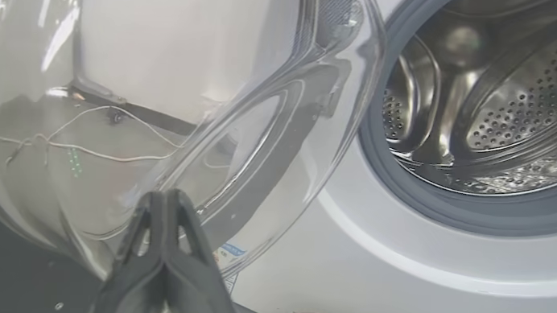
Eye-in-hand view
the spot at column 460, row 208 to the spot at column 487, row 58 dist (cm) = 39.7
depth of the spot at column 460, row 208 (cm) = 55.9
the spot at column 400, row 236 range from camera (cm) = 58.7
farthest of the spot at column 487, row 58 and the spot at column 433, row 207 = spot at column 487, row 58
